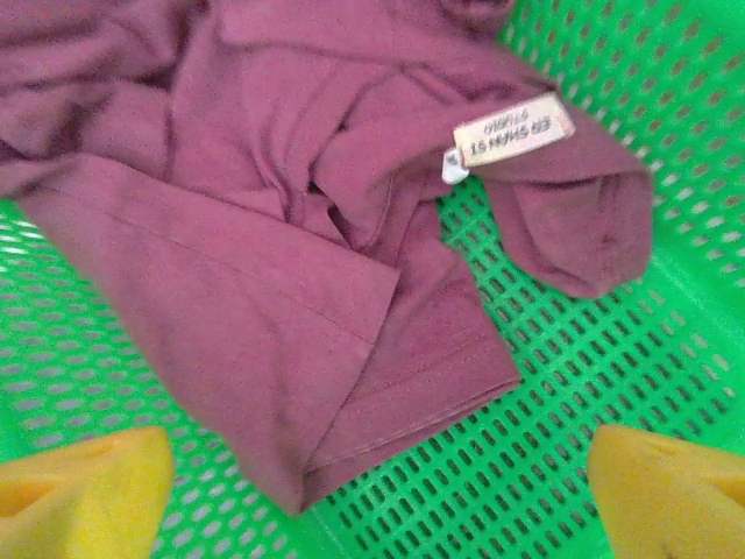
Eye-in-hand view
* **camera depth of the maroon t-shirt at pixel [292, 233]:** 193 mm
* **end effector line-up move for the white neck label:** right 48 mm, up 48 mm
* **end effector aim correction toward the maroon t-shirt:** left 36 mm, up 4 mm
